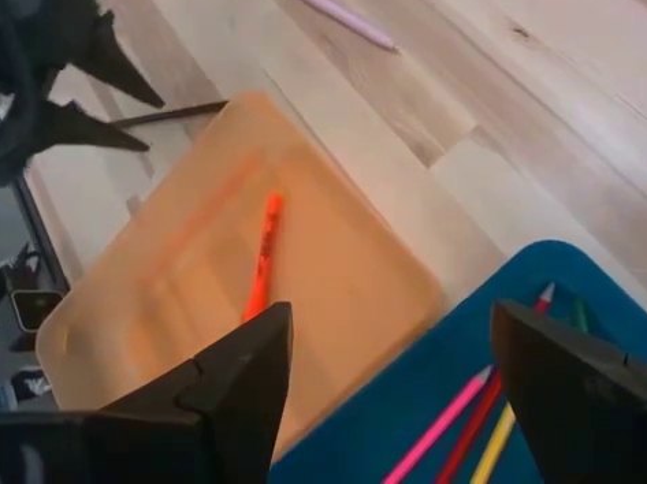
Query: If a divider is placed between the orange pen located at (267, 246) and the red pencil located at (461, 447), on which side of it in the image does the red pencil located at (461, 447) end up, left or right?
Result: Right
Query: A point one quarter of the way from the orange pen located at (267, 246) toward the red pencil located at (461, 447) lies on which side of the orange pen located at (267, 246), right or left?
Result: Right
